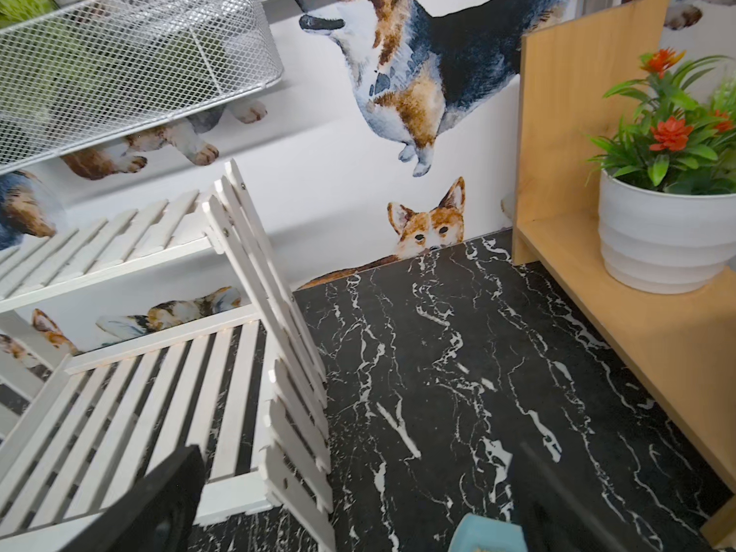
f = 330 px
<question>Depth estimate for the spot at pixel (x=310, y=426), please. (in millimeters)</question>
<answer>Around 334 mm</answer>
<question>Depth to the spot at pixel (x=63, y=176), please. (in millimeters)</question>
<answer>Around 498 mm</answer>
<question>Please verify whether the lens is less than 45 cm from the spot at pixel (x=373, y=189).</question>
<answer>No</answer>
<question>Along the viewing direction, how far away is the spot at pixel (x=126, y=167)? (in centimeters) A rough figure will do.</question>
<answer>Around 50 cm</answer>
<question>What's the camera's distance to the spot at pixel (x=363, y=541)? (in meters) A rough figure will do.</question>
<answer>Around 0.31 m</answer>
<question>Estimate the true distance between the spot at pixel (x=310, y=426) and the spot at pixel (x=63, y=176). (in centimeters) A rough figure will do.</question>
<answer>Around 54 cm</answer>
